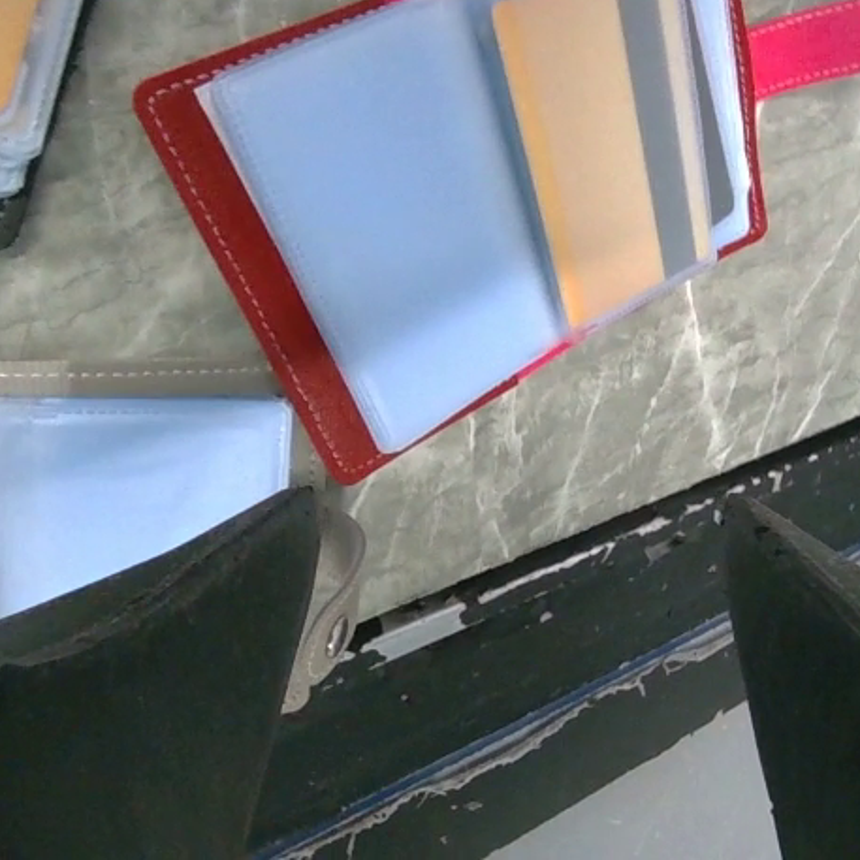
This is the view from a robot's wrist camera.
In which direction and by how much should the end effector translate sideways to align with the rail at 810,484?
0.113m right
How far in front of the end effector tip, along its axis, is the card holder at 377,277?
0.065m
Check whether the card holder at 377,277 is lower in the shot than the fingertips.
No
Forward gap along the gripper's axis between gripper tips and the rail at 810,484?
0.111m
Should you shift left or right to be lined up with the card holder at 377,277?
Left
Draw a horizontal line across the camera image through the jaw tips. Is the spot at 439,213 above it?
Yes
